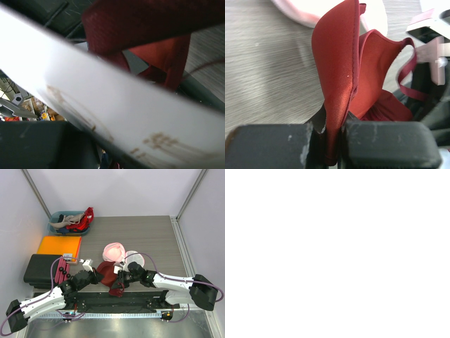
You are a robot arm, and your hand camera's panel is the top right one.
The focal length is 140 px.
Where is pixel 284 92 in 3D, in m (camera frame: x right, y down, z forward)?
(-0.081, 0.012, 0.210)

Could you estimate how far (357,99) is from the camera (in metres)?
0.162

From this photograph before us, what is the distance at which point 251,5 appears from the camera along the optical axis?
19.5cm

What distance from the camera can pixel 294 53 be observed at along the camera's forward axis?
22.5cm

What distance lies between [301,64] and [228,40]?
98 mm

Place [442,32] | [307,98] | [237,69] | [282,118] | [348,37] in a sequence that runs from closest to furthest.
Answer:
[348,37]
[442,32]
[237,69]
[282,118]
[307,98]

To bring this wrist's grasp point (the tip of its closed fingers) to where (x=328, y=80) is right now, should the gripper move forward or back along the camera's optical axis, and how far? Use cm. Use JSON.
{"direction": "back", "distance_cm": 6.9}

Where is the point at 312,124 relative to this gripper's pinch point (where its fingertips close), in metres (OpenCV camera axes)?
(-0.011, 0.004, -0.069)

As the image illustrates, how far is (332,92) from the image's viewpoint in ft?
0.250

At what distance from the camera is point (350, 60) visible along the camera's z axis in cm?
7.4

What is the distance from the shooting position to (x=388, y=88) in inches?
14.51

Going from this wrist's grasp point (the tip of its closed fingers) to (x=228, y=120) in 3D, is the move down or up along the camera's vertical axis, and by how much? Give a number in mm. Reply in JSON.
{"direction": "down", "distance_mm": 25}

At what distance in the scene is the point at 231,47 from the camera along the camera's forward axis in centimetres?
17.6

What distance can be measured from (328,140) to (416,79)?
0.168 metres

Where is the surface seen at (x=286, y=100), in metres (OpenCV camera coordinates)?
(-0.079, 0.024, 0.211)

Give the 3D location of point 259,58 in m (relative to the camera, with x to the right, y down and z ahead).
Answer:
(-0.111, -0.038, 0.194)

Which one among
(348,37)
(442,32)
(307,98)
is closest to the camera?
(348,37)

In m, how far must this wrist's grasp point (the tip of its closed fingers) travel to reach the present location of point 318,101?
0.099

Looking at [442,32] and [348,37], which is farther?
[442,32]

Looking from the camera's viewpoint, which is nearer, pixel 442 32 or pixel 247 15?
pixel 442 32

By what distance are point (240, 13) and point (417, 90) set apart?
0.261 meters

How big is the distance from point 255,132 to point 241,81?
0.182 meters

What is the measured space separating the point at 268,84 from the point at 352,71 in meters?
0.165

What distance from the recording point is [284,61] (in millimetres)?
214

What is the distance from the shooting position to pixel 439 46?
0.518ft
